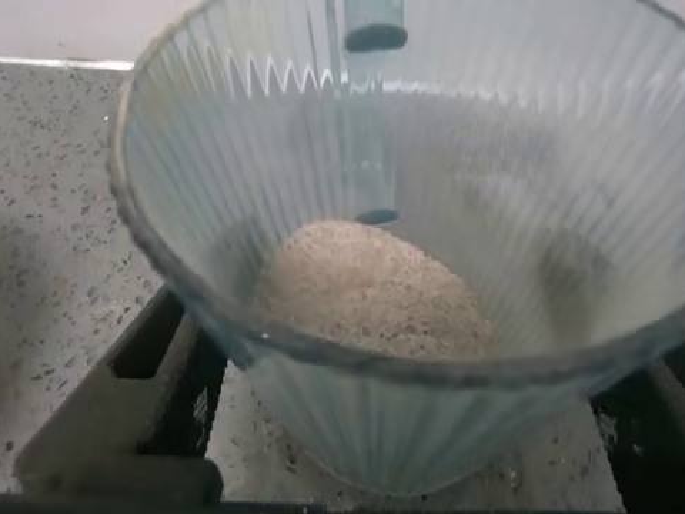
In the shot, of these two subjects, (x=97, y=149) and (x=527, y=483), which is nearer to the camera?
(x=527, y=483)

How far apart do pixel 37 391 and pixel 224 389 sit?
6.0 centimetres

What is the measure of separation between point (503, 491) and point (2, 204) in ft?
0.73

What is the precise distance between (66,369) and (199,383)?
0.10 metres

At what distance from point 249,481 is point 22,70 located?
0.26 m

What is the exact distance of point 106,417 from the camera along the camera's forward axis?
0.227 feet

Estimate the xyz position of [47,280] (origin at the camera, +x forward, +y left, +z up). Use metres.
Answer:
(0.176, 0.110, -0.009)

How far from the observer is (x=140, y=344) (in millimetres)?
82

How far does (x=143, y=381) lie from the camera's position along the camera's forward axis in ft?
0.25

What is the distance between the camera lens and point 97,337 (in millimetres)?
161

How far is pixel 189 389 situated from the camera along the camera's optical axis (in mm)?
80

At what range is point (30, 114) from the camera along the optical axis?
0.24 m

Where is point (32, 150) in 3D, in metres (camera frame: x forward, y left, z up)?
(0.221, 0.145, 0.050)

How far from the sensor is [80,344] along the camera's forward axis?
6.29 inches

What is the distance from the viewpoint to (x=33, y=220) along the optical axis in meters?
0.20

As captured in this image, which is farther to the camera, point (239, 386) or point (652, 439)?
point (239, 386)

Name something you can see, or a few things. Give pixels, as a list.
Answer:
- cup (478, 143)

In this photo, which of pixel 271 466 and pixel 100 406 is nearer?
pixel 100 406
